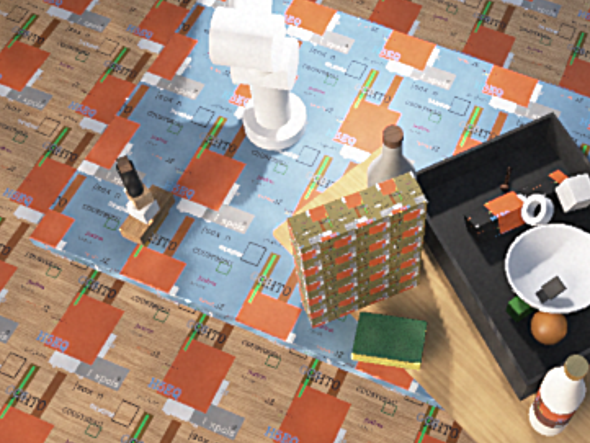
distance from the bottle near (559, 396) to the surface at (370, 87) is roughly 2 ft
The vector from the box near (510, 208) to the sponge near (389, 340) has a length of 1 ft.
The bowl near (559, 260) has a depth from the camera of 5 ft.
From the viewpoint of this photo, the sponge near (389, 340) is 5 ft away.
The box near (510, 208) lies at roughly 5 ft from the camera.
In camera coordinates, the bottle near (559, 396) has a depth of 4 ft.
